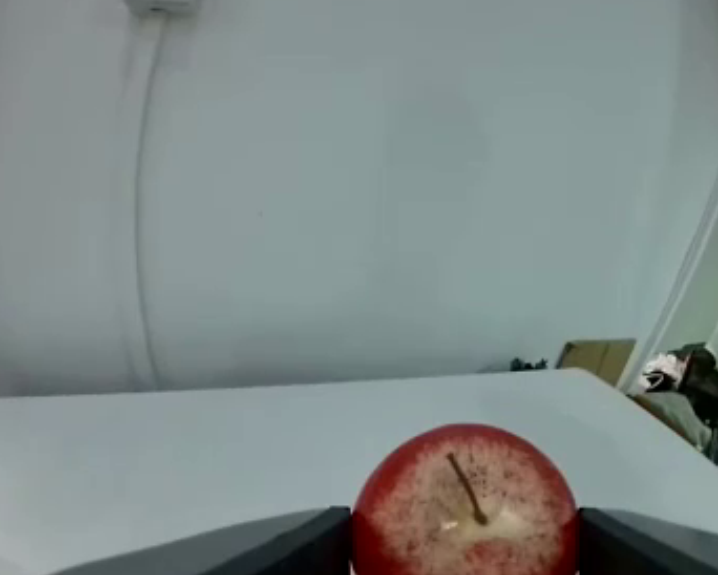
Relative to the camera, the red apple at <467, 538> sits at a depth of 5.5 cm.
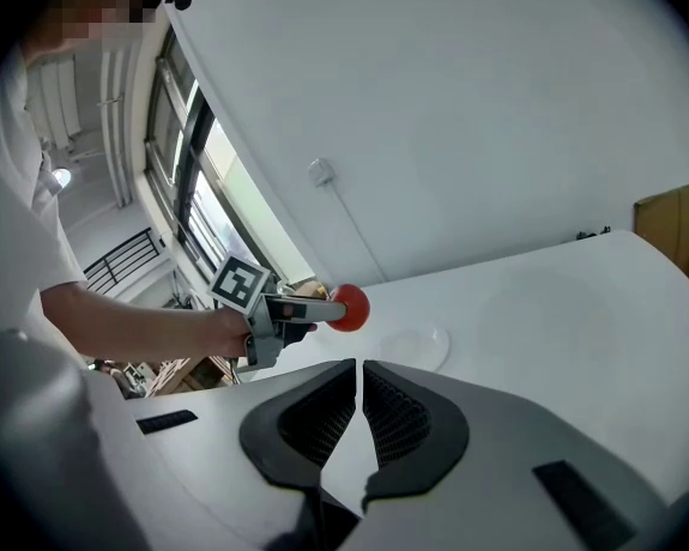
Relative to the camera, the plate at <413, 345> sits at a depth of 35.2 cm.
